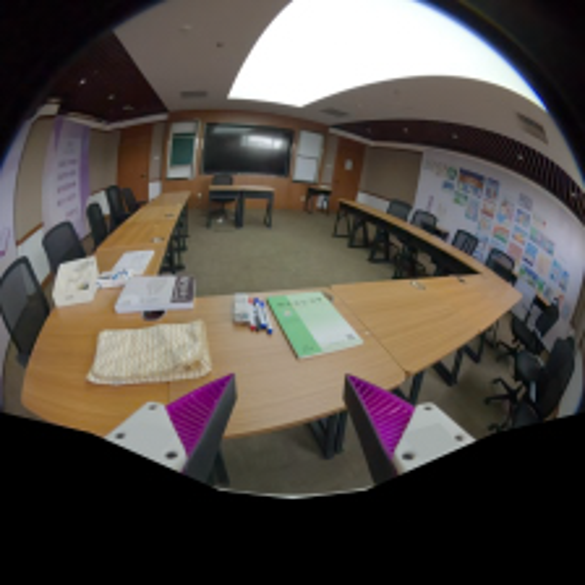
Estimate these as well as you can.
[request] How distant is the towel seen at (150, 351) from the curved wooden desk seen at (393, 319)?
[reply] 2.6 feet
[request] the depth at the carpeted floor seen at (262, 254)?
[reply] 10.0 feet
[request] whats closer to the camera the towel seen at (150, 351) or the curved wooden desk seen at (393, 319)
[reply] the towel
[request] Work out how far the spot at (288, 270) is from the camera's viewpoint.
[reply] 9.0 feet
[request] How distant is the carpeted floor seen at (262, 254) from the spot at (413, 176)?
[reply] 15.4 feet
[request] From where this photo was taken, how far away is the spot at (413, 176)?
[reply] 15.7 feet
